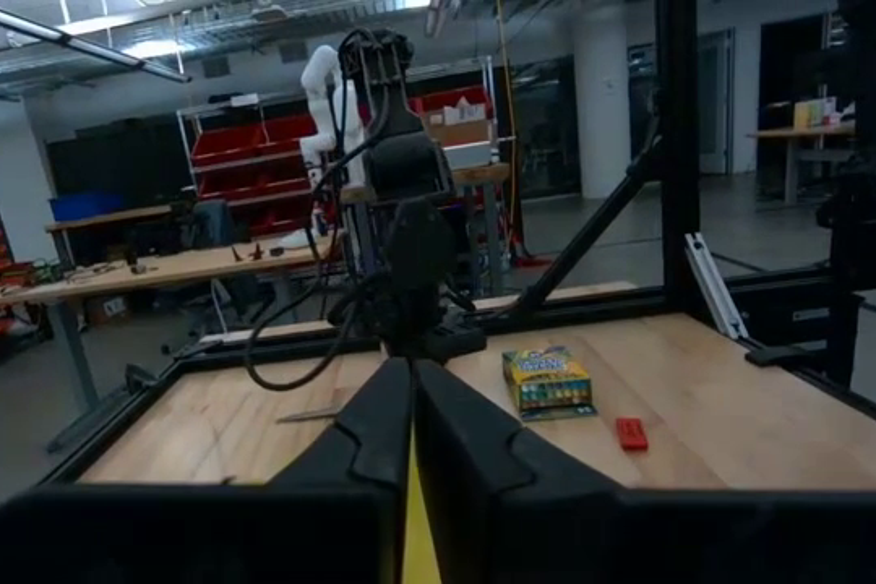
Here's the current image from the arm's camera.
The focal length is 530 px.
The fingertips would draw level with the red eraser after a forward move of 31cm.
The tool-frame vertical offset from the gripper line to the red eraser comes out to 21cm down.
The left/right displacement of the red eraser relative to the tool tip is 22cm right.
